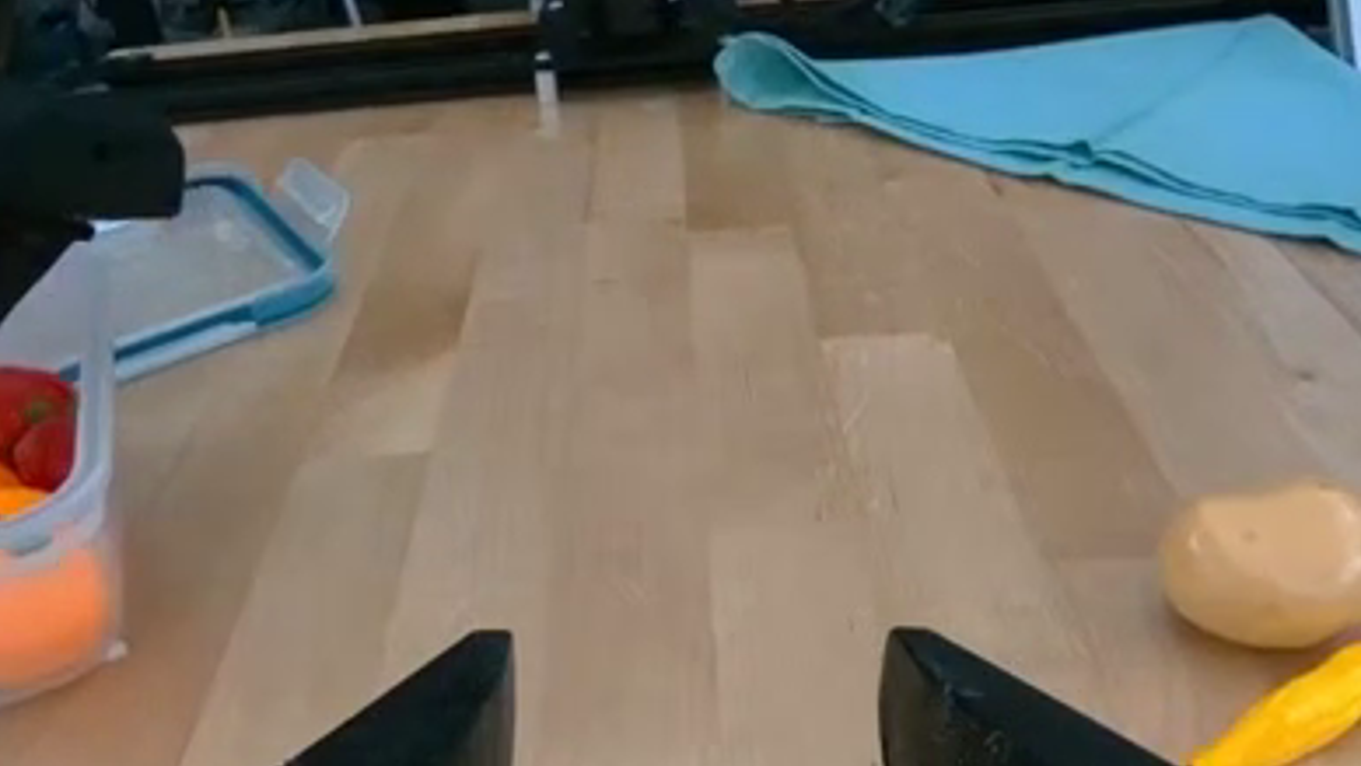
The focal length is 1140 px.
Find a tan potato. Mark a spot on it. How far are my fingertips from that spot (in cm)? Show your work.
Where the fingertips would meet: pixel (707, 689), depth ≈ 11.0 cm
Tan potato: pixel (1285, 554), depth ≈ 27.2 cm
Forward = object depth − fingertip depth = 27.2 − 11.0 = 16.2 cm
Right of the fingertips ≈ 15.5 cm
Down from the fingertips ≈ -0.4 cm
Total distance = √(forward² + right² + down²) = √(16.2² + 15.5² + (-0.4)²) = 22.4 cm
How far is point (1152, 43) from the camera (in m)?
0.608
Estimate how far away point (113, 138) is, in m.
0.285
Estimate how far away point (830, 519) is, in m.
0.344
